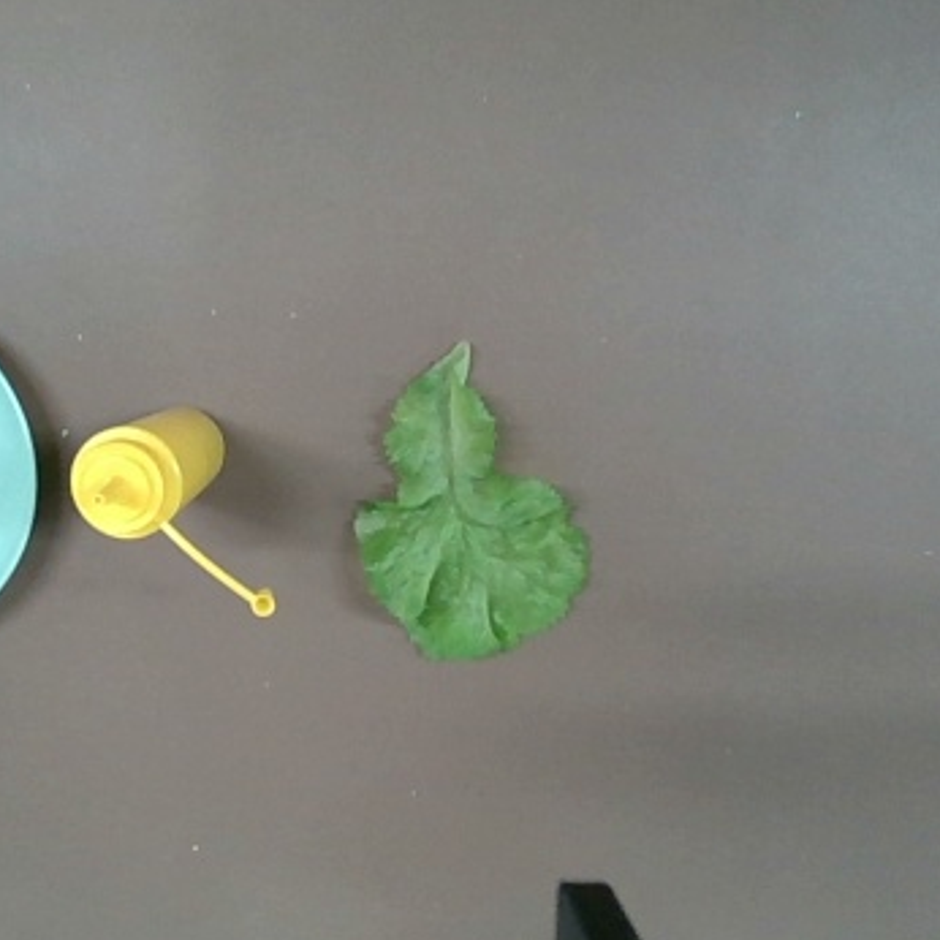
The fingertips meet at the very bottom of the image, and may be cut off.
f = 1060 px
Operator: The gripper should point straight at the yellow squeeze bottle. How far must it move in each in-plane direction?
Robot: 6.0 cm left, 5.2 cm up
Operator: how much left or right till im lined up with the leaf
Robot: 9.4 cm right
